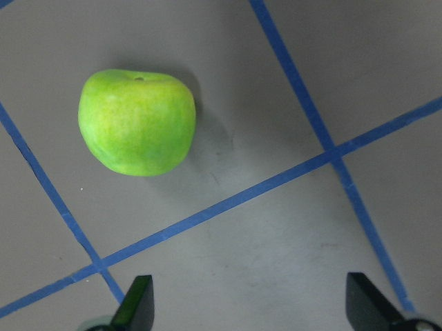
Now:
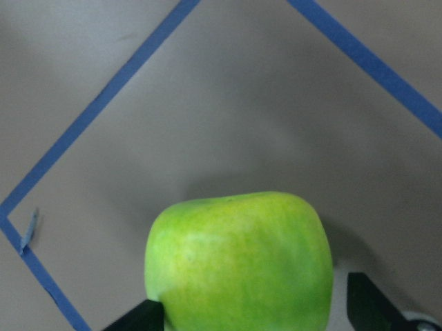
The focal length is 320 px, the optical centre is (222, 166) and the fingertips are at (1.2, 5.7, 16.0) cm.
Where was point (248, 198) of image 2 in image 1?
[152, 82]
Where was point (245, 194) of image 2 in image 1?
[152, 74]
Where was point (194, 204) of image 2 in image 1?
[117, 77]
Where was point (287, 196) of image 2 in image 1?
[176, 85]
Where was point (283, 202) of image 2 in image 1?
[172, 89]
